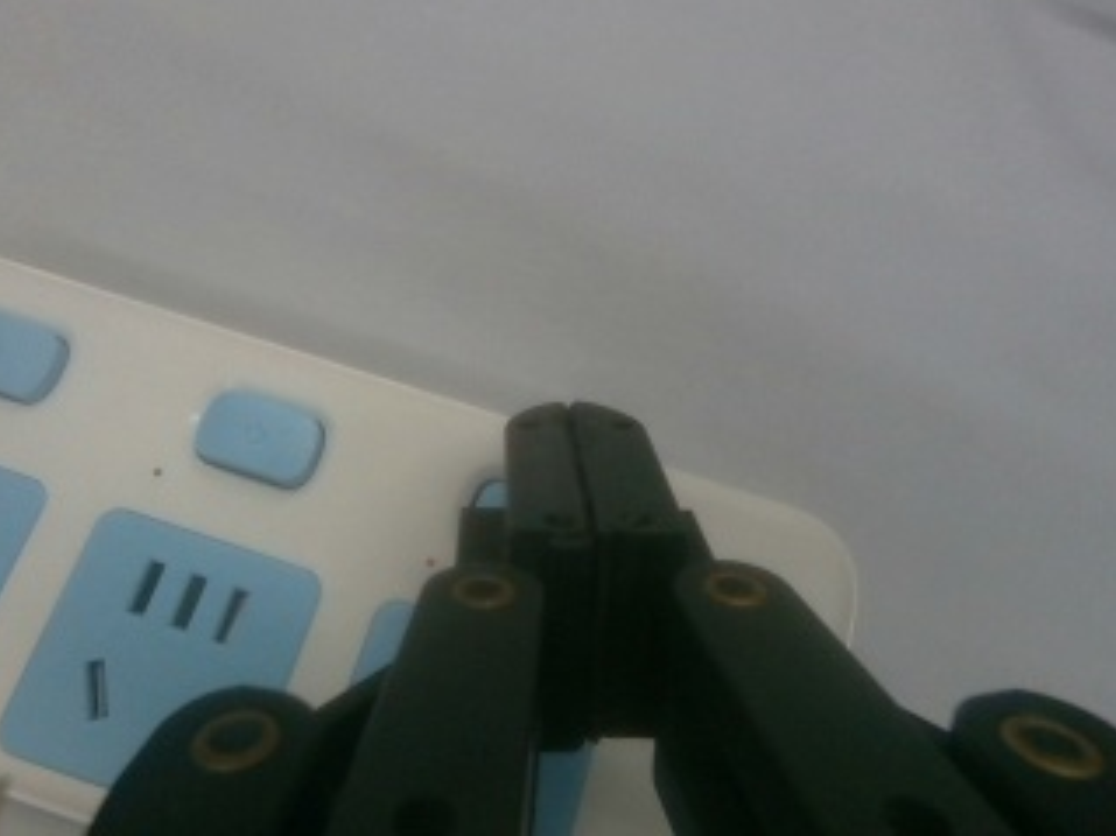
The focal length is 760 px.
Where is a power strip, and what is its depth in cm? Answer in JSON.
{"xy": [110, 508], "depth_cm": 10.9}
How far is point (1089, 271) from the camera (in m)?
0.169
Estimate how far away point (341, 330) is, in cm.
15.3
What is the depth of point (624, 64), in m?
0.177
